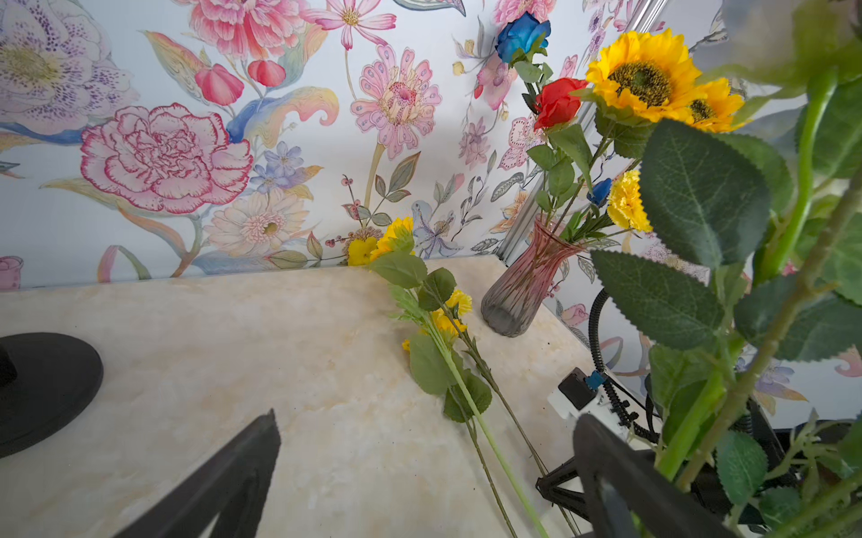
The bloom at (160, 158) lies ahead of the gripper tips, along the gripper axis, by 0.300 metres.
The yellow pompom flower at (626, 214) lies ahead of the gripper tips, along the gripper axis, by 0.275 metres.
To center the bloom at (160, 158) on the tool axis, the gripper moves 0.309 metres left and 0.031 metres up.
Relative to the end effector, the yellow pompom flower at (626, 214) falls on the right.
